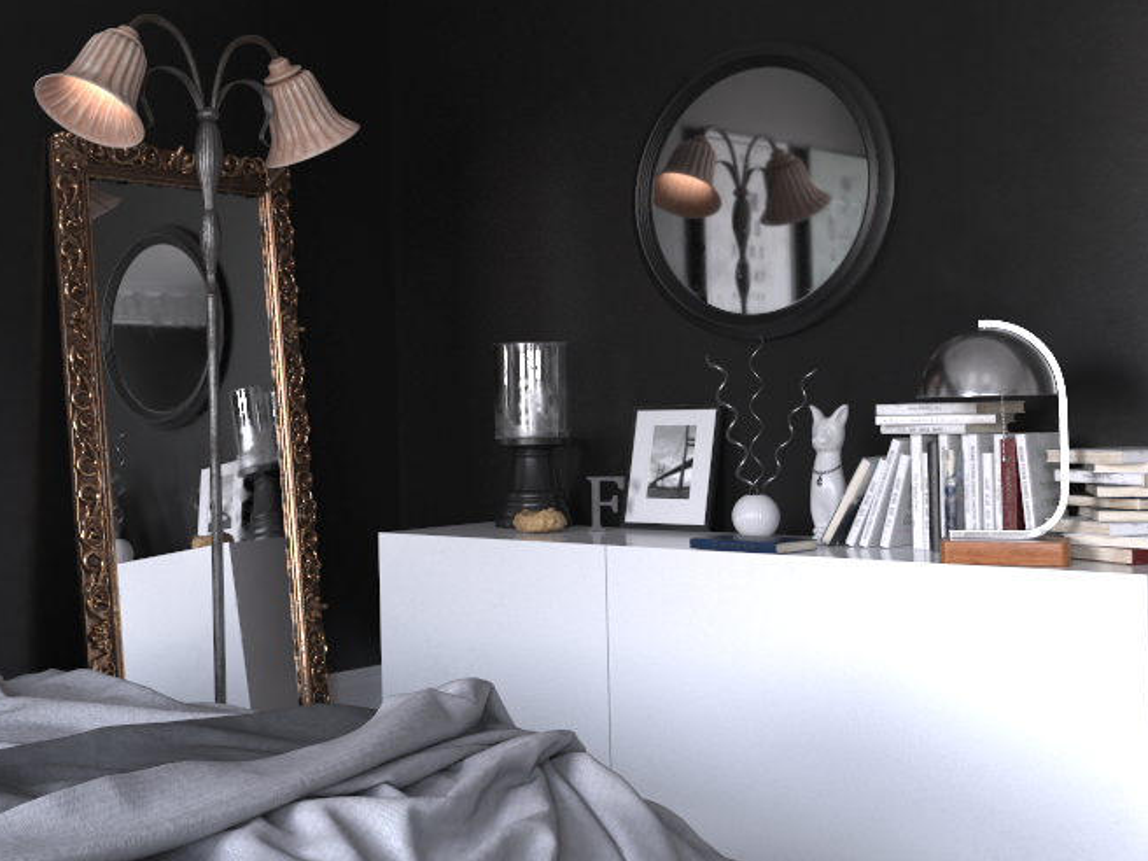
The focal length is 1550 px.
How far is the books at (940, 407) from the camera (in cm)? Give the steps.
Edge pixels: (875, 410), (1023, 406)
Actual size ≈ 40.0 cm
Size in pixels = √((1023 − 875)² + (410 − 406)²) = 148 px
Distance from the camera = focal length × actual size / size in pixels = 1550 × 40.0 / 148 = 418.9 cm
